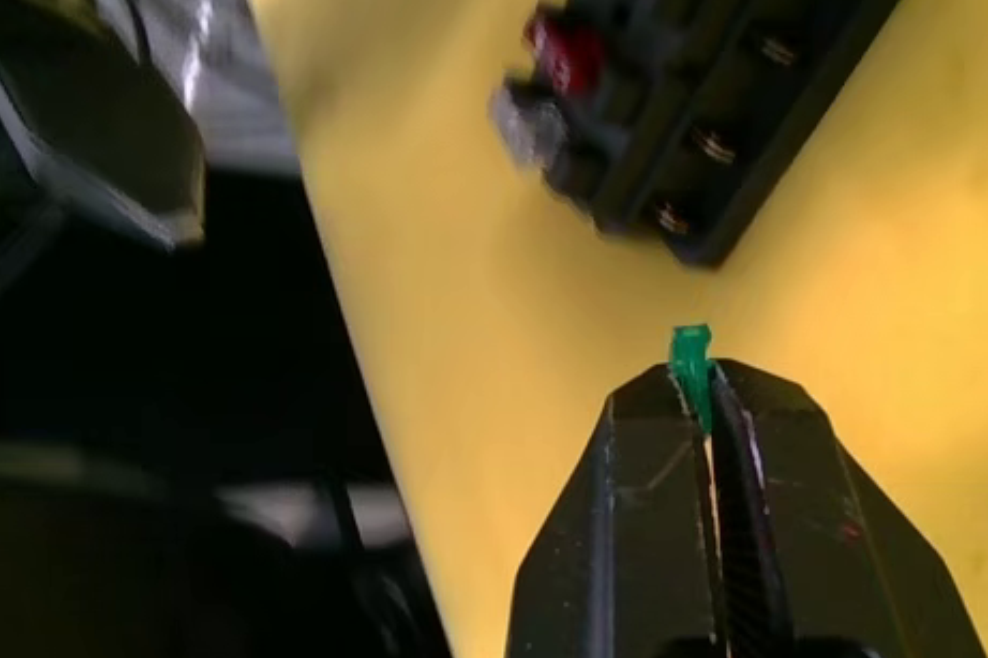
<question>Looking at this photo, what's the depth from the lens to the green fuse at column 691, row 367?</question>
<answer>Around 9.6 cm.</answer>
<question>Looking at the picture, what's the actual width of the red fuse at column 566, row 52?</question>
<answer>1.1 cm, roughly.</answer>
